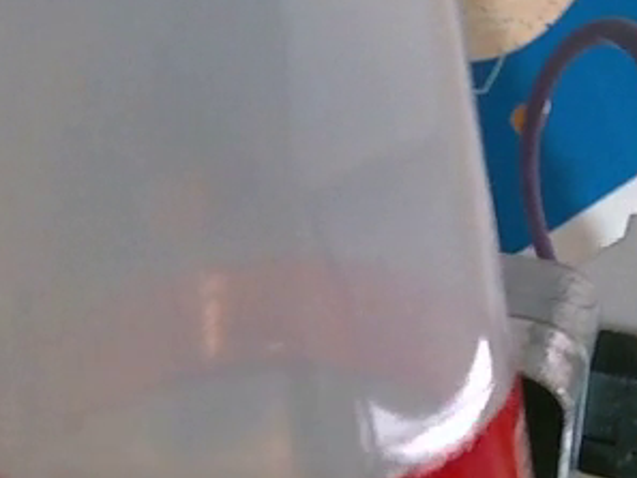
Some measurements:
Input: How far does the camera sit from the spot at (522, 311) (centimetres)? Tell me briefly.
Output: 10.9 centimetres from the camera.
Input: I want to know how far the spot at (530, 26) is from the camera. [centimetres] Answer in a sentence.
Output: I'd estimate 63.6 centimetres.
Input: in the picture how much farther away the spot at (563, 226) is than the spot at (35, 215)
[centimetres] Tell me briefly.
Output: Around 60.0 centimetres, I think.
